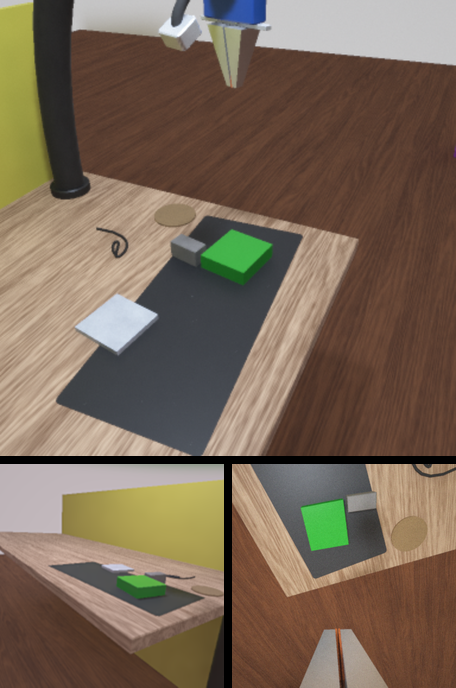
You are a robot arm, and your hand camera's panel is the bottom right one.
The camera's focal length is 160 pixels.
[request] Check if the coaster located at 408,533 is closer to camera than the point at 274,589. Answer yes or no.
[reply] yes
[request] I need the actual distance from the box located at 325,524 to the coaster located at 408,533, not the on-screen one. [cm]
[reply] 21.0 centimeters
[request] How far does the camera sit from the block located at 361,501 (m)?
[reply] 0.340 meters
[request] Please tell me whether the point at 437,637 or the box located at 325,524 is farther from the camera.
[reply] the point at 437,637
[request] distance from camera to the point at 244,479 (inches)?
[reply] 12.8 inches
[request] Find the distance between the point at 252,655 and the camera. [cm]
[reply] 167.2 centimeters
